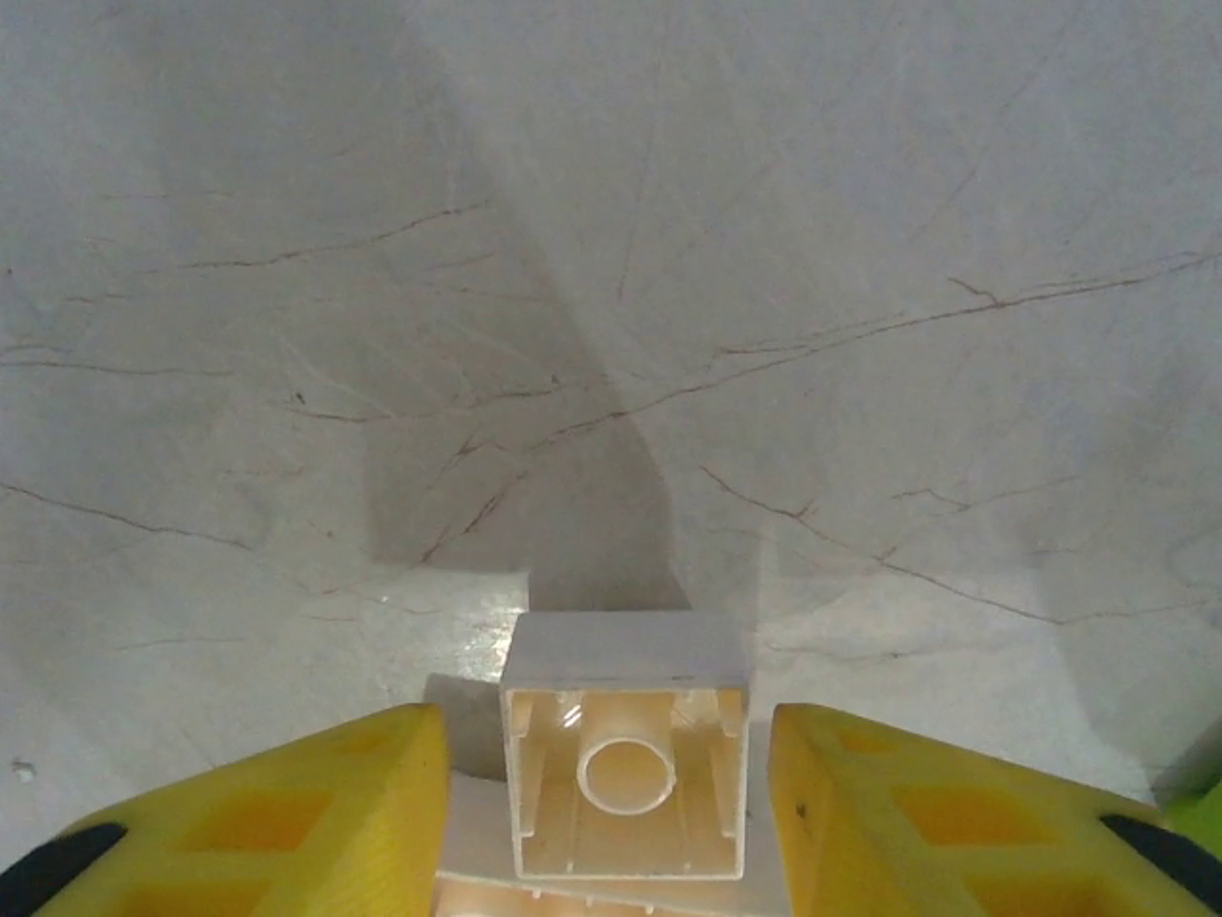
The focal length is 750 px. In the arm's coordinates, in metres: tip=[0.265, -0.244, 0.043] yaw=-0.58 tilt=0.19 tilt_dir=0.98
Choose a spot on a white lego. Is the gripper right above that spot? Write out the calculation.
White lego: pixel (621, 702)
Spot straight below the gripper: (606, 720)
Gap right in the picture ~ 0.002 m
Gap up in the picture ~ 0.001 m
Picture right, in the arm's axes = (cos(yaw), sin(yaw)) = (cos(-0.58), sin(-0.58)) = (0.836, -0.548)
Picture up, in the arm's axes = (-sin(yaw), cos(yaw)) = (0.548, 0.836)
Move = gap right * picture right + gap up * picture up = 0.002 * (0.836, -0.548) + 0.001 * (0.548, 0.836) = (0.002, 0.000) m
New position = tip + move = (0.265, -0.244) + (0.002, 0.000) = (0.267, -0.244) m
Length of the move = sqrt(0.002**2 + 0.000**2) = 0.002 m
Lined up (within 0.02 m)? 0.002 < 0.02, so yes
